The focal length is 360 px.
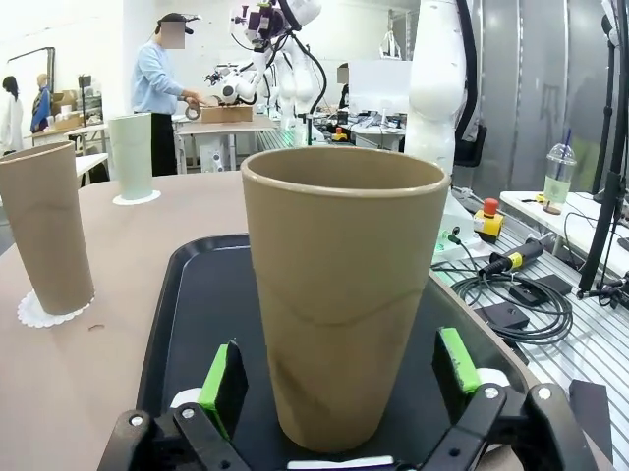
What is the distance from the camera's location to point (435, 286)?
347 mm

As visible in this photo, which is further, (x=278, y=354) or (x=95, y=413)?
(x=95, y=413)

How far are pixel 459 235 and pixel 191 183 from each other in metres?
0.608

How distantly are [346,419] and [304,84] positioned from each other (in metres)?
2.203

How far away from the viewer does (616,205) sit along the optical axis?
0.399 metres

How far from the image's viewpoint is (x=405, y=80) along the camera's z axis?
2.095 meters

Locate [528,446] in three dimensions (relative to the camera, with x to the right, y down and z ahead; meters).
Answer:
(0.063, 0.061, 0.079)

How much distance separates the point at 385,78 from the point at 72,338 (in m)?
2.316

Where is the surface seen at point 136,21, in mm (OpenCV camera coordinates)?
(-2051, -2514, 3172)

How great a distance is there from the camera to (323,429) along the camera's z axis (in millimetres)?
172

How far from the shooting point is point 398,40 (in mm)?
5192

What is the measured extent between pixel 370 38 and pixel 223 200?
18.620 ft

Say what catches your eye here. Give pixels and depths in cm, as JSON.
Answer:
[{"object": "cup", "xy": [340, 304], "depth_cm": 12.9}]

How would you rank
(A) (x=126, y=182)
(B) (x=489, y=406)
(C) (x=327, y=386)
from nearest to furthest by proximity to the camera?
(B) (x=489, y=406) < (C) (x=327, y=386) < (A) (x=126, y=182)

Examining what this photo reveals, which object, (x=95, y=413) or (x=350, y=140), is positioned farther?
(x=350, y=140)

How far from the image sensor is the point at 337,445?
0.183 m

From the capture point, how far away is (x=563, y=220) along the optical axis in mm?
812

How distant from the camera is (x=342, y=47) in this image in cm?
505.6
